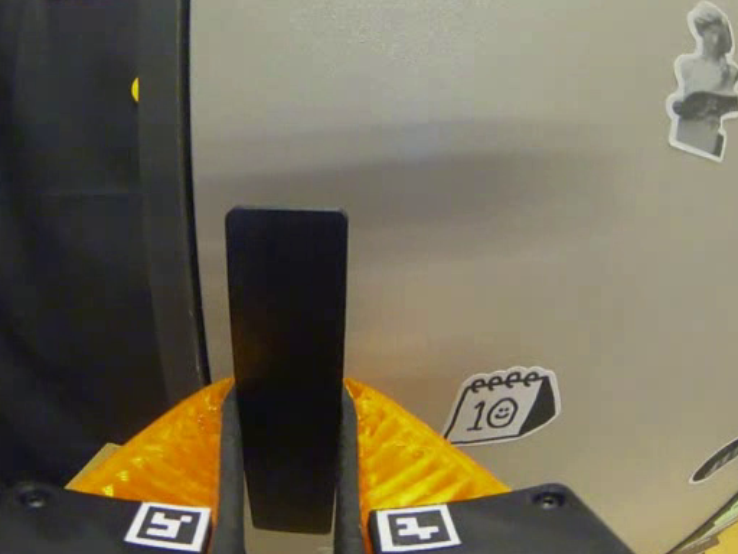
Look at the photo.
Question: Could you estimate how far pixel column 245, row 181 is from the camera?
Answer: 12.3 centimetres.

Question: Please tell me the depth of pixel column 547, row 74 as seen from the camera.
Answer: 11.8 centimetres.

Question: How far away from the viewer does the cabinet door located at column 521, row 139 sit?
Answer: 12.5 centimetres.

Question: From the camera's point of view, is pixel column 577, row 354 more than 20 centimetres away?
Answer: No.

